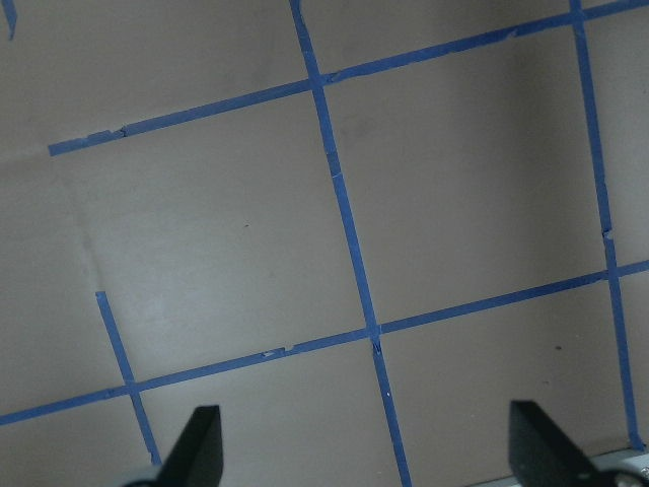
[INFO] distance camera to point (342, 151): 17.0 in
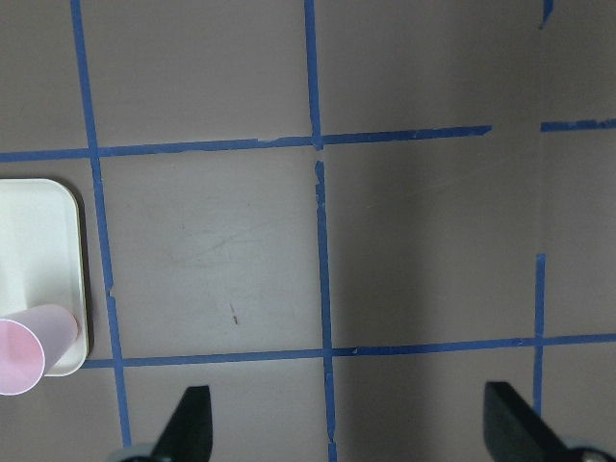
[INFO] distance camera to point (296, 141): 18.8 in
